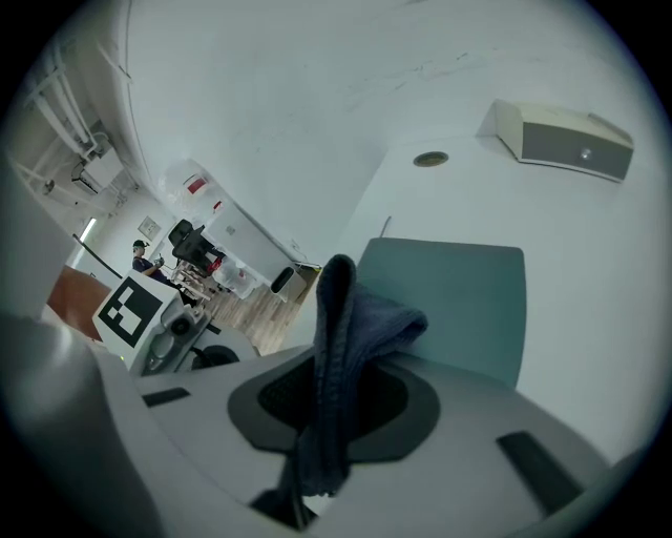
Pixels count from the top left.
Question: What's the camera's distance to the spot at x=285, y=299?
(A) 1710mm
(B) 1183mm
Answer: (B)

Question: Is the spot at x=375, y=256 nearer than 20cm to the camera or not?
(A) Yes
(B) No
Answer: (A)

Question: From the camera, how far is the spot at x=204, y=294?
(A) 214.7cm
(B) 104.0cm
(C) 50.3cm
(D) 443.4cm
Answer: (A)

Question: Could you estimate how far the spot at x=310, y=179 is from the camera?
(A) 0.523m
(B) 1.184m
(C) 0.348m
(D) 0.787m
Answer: (A)

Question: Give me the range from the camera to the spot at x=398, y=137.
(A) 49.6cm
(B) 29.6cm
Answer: (B)

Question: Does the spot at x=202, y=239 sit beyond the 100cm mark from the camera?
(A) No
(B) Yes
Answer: (B)

